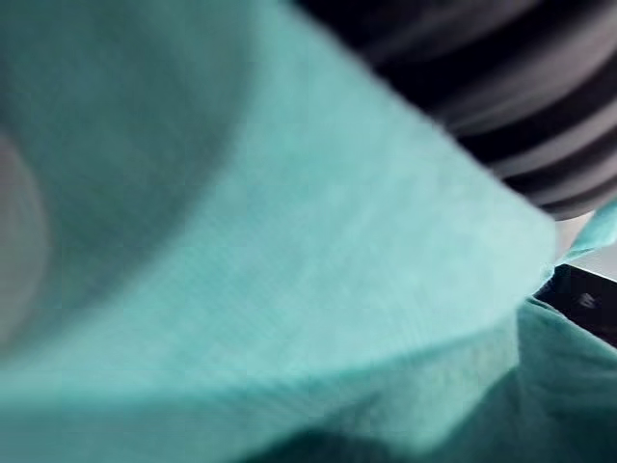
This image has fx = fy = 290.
the teal cloth seen at column 242, row 271 observed depth (centimetres) = 4.7
point column 433, row 350 vs point column 228, row 151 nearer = point column 228, row 151
depth reading for point column 271, row 127 (centimetres) = 4.4
the teal cloth seen at column 242, row 271 to point column 403, row 55 straight line (centimetres) = 4.7
